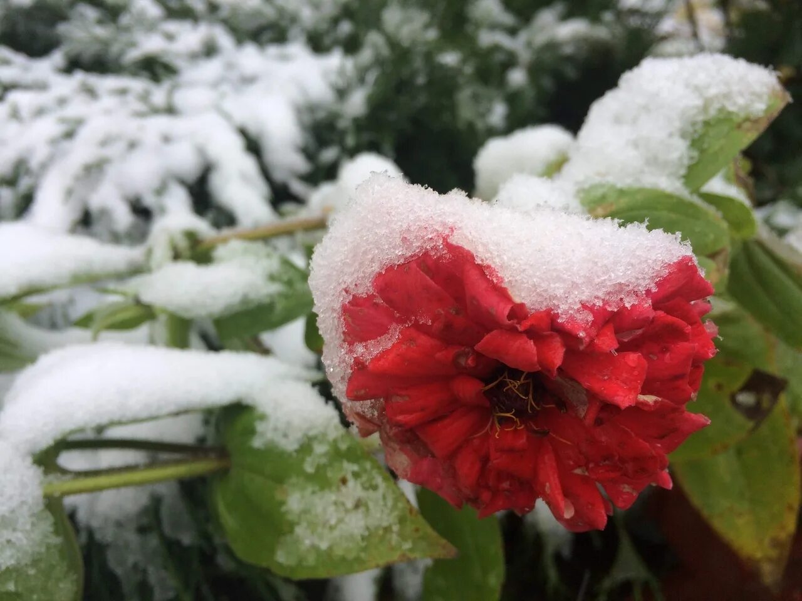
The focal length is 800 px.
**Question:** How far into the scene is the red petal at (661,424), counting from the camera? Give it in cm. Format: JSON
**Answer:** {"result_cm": 13.3}

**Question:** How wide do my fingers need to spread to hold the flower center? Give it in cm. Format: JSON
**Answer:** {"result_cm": 1.0}

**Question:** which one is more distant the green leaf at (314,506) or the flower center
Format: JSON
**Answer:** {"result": "green leaf"}

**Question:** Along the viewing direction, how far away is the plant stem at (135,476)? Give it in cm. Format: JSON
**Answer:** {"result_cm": 18.0}

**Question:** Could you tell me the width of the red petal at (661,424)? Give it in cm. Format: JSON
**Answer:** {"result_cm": 0.8}

